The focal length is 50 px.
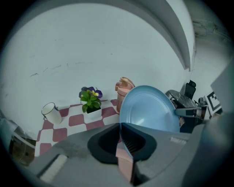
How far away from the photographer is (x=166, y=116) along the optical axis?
161 millimetres

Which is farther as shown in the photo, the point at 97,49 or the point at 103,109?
the point at 103,109

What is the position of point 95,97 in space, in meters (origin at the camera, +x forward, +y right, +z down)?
(0.194, -0.083, 0.011)

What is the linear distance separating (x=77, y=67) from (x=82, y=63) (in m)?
0.034

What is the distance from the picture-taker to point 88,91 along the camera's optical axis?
0.192 meters

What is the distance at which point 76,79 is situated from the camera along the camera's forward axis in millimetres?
236

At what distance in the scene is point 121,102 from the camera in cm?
26.2

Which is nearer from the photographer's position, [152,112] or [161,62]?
[152,112]

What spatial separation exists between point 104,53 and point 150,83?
482 mm

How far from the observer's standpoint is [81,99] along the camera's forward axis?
0.182 meters

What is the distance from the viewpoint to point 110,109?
315 mm

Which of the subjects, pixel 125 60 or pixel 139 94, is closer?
pixel 139 94

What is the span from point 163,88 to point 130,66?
2.360 feet

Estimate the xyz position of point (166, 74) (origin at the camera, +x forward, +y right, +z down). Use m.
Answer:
(0.547, 0.612, -0.257)

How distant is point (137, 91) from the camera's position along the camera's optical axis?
17.2 centimetres

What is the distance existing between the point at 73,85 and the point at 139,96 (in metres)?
0.318

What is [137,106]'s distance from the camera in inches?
6.38

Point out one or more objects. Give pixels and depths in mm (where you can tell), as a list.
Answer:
- blue plate (146, 109): 171 mm
- pink plate (123, 161)
